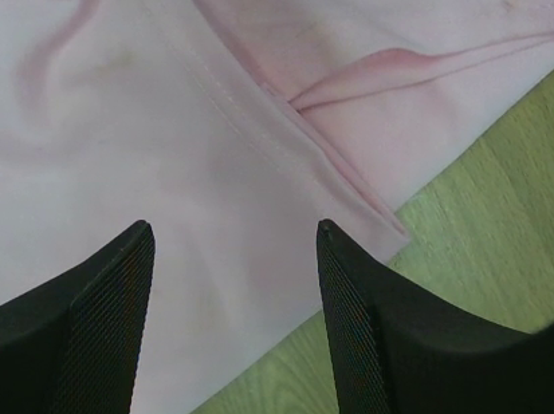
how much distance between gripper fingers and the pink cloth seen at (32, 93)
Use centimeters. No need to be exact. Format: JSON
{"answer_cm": 12}
